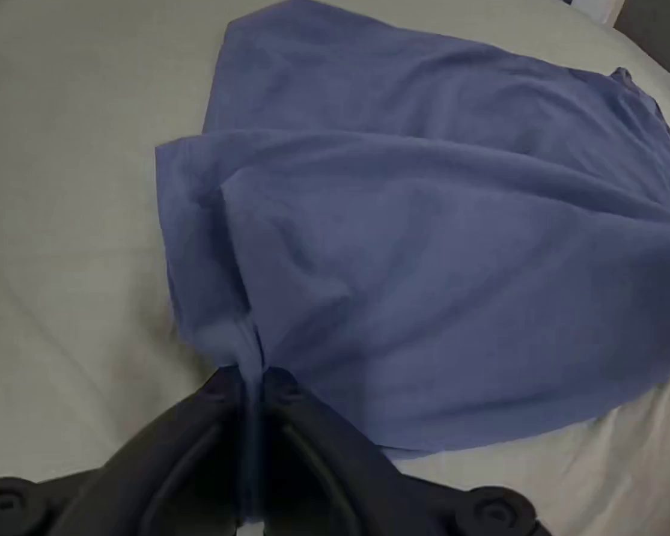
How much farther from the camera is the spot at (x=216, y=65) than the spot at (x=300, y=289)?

0.057 m

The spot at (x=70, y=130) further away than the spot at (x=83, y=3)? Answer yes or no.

no

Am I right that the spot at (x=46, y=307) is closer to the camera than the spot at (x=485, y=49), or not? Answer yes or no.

yes

